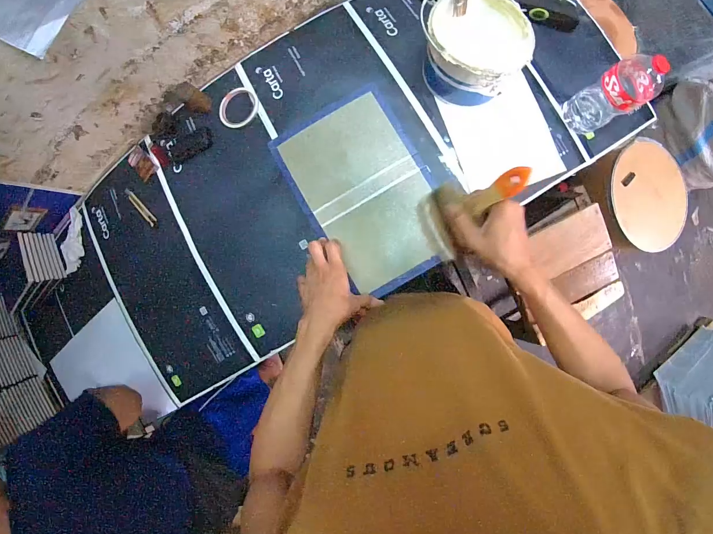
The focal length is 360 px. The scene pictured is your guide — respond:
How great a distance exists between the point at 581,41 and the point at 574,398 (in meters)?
0.837

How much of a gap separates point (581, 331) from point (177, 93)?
930 mm

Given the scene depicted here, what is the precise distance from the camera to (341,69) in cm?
68.9

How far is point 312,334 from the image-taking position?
18.50 inches

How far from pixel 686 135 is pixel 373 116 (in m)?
1.346

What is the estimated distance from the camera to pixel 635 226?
0.882m

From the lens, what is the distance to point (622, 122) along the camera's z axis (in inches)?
24.47

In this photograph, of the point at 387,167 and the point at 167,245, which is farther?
the point at 167,245

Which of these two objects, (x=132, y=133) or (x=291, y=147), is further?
(x=132, y=133)

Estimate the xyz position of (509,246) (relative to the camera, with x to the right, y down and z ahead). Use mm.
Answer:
(176, -22, 382)

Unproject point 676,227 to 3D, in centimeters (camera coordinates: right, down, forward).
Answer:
(110.5, -11.9, 85.5)

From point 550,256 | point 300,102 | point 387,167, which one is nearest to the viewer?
point 387,167

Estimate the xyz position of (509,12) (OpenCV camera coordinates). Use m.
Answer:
(0.257, -0.453, 0.466)

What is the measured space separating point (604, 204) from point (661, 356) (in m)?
1.576

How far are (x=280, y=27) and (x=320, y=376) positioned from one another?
0.756m

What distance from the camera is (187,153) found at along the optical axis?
0.743 meters

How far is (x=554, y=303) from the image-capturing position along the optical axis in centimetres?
37.3

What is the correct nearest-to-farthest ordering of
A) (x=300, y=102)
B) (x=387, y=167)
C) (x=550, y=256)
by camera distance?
1. (x=387, y=167)
2. (x=300, y=102)
3. (x=550, y=256)

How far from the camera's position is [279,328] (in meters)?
0.751

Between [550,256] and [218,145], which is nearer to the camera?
[218,145]

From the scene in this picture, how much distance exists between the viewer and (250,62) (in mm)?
719

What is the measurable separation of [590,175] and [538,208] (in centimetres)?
26.0

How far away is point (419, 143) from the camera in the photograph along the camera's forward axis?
2.225ft
